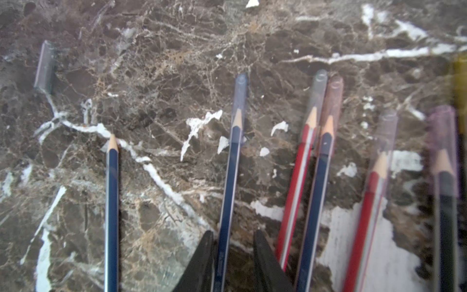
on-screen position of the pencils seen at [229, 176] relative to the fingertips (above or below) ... above
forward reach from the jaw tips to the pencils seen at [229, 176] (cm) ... 2
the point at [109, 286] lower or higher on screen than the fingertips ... lower
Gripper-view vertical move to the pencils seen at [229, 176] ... up
